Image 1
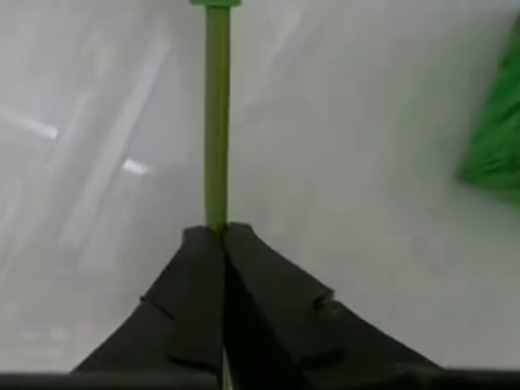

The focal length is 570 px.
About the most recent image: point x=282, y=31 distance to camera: 15 cm.
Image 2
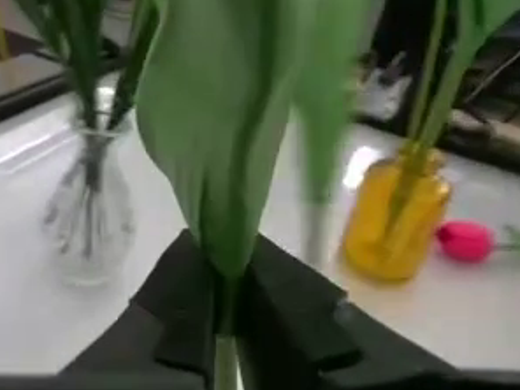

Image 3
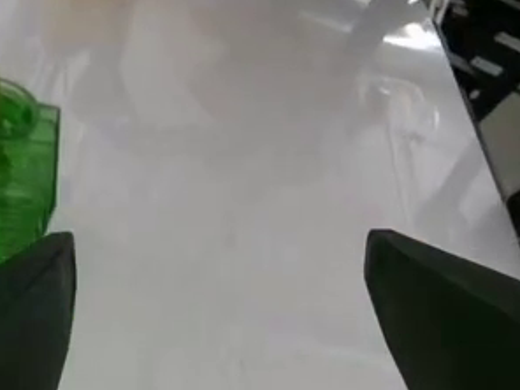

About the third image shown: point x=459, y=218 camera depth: 44 cm.
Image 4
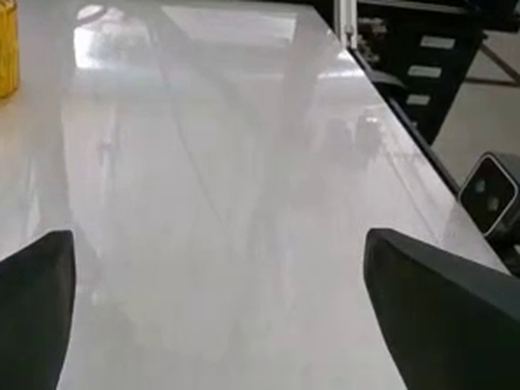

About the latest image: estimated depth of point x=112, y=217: 35 cm.
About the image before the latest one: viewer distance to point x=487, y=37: 82 cm.
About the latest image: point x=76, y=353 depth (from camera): 27 cm.
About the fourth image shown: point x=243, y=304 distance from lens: 32 cm.
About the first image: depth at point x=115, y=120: 15 cm.
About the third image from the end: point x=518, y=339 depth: 43 cm.
